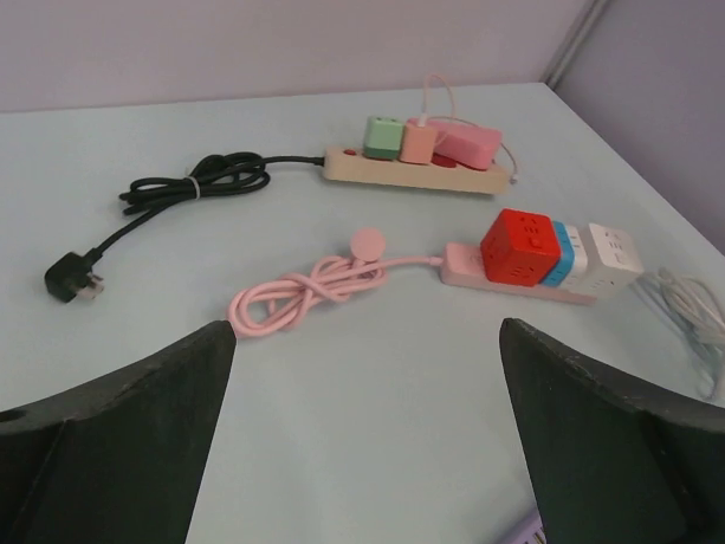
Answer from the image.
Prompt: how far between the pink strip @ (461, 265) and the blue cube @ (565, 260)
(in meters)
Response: 0.108 meters

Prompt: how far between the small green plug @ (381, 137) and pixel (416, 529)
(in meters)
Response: 0.412 meters

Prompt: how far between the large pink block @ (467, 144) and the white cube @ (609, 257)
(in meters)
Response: 0.226 meters

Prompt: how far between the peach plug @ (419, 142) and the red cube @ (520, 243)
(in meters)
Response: 0.186 meters

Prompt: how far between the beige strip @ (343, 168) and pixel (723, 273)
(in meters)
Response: 0.591 meters

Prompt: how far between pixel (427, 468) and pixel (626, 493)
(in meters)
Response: 0.339 meters

